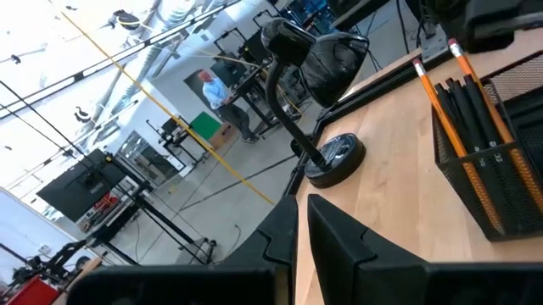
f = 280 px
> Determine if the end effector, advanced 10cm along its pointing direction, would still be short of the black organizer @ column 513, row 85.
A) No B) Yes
B
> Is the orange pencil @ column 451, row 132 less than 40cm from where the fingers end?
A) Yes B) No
A
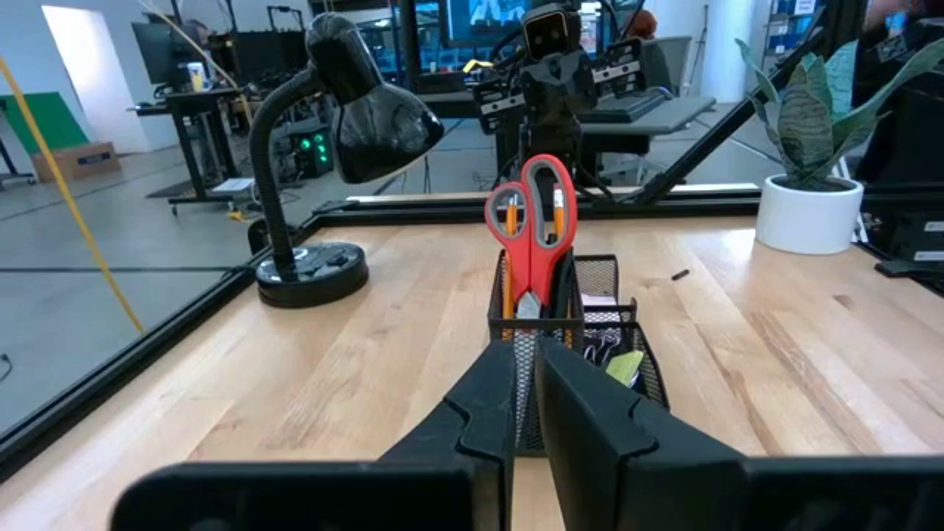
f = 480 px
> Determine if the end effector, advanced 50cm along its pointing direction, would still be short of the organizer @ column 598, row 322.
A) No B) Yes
A
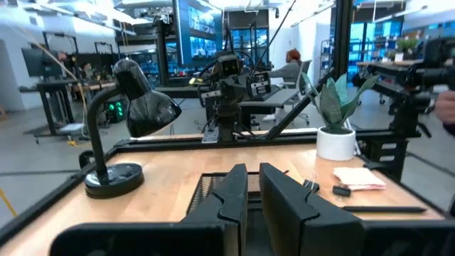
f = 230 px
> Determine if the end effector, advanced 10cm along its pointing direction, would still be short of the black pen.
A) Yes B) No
A
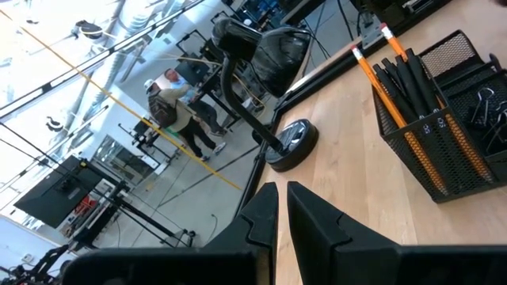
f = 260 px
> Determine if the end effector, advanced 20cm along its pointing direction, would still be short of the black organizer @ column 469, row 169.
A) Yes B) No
B
